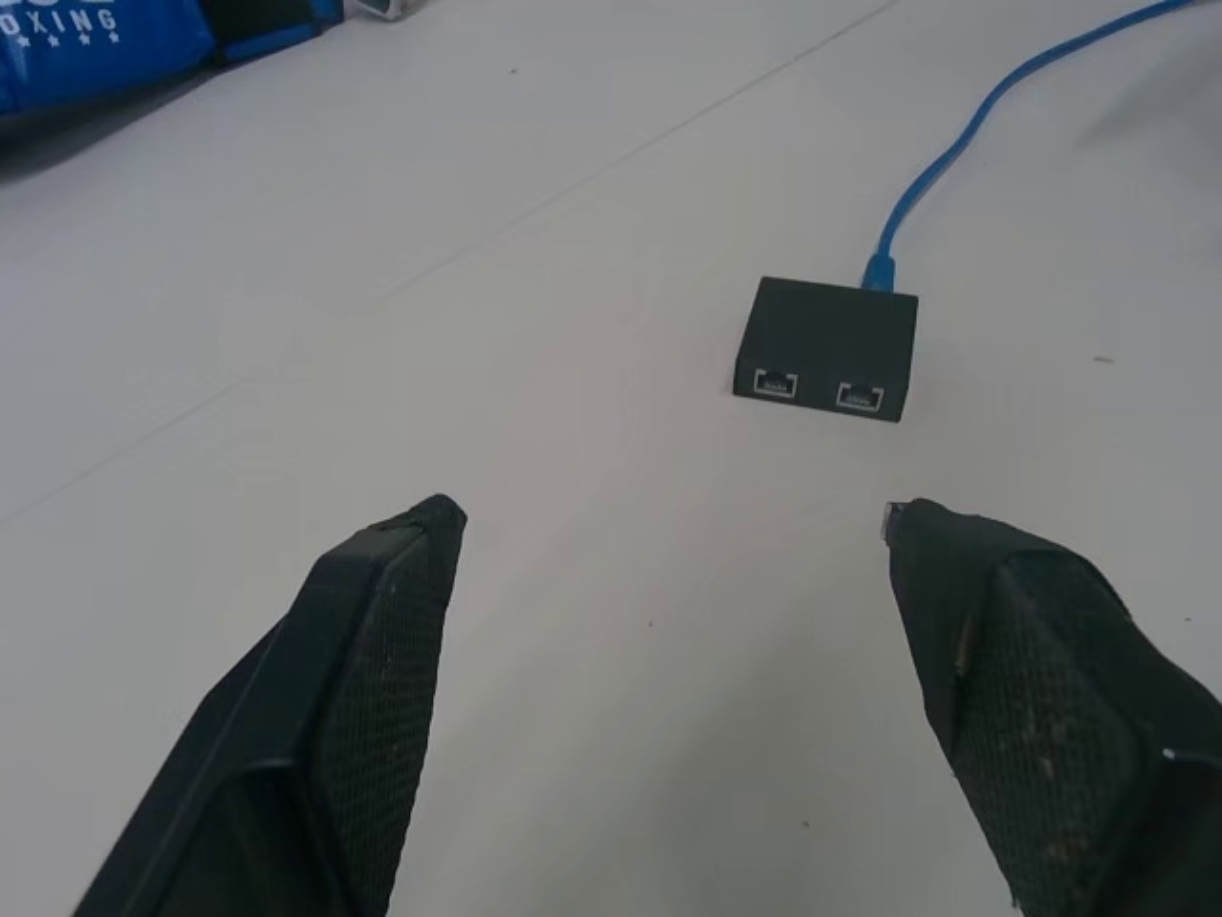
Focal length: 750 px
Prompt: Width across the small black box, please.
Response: 2.0 in.

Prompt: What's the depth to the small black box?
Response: 9.1 in.

